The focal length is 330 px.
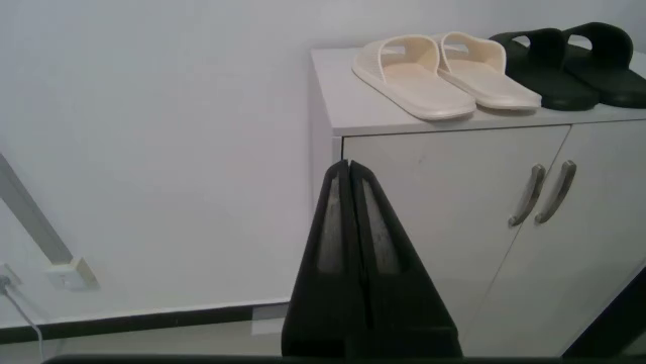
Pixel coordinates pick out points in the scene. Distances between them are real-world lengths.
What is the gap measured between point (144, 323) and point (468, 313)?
0.678 m

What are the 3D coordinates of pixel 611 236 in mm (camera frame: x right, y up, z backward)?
(364, -63, -410)

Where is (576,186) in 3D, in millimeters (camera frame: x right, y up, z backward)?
(271, -1, -347)

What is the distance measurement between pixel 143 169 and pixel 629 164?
2.084 ft

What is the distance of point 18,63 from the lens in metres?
0.418

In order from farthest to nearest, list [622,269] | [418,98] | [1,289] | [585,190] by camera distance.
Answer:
[1,289], [622,269], [585,190], [418,98]

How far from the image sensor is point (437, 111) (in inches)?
10.40

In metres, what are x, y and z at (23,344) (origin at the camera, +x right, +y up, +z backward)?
(-0.666, -0.353, -0.725)

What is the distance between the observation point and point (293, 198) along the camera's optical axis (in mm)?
592

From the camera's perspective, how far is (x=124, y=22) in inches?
16.08

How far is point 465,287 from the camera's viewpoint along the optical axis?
434 millimetres

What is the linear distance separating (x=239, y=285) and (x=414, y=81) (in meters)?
0.578

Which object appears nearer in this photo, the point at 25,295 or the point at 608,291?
the point at 608,291

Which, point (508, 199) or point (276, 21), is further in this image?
point (276, 21)

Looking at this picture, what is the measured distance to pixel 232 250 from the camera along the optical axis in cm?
65.2

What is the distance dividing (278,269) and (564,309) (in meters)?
0.512

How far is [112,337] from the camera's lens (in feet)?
2.439

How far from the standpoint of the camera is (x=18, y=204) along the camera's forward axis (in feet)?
1.711

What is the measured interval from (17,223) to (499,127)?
729 mm

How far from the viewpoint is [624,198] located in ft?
1.224

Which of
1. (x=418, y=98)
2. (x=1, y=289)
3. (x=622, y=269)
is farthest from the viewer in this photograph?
(x=1, y=289)

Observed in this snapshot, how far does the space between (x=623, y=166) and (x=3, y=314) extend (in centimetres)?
107.4
